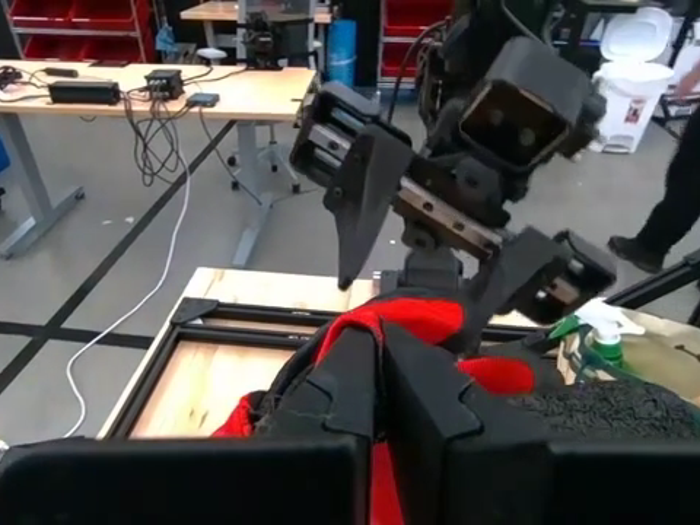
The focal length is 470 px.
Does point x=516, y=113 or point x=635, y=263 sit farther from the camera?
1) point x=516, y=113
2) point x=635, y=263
2
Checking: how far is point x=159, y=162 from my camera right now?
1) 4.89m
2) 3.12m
2
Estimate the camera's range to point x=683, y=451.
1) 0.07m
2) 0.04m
2
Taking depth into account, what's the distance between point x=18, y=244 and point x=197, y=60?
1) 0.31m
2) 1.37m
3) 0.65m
2
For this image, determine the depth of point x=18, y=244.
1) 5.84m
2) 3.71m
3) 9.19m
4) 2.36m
4
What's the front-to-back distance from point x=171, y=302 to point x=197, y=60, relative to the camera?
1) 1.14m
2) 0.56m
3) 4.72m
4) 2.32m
2
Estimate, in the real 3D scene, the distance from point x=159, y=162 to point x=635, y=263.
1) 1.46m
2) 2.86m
2
